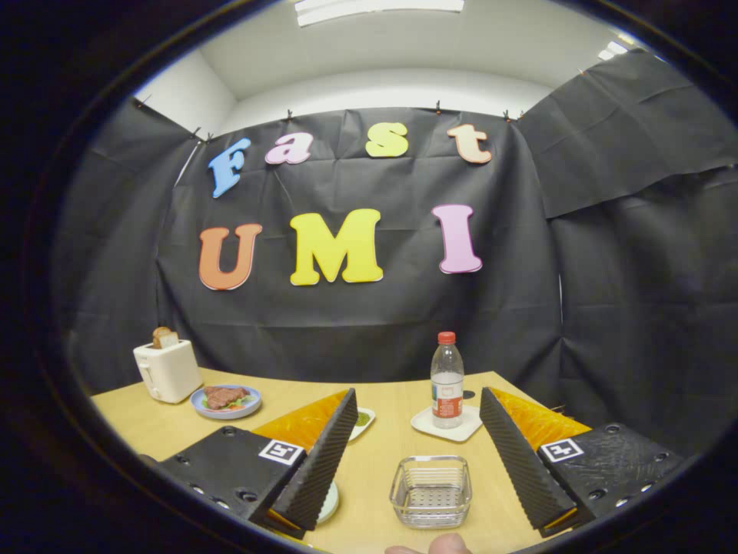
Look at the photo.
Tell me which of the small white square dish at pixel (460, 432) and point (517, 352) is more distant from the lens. Looks like point (517, 352).
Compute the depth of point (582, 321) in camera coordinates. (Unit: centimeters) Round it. It's about 64 cm away.
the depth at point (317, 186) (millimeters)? It's roughly 939 mm from the lens.
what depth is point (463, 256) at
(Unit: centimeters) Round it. I'd say 89 cm.
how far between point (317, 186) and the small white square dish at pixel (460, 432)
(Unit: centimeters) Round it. approx 103 cm
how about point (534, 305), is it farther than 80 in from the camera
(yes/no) no
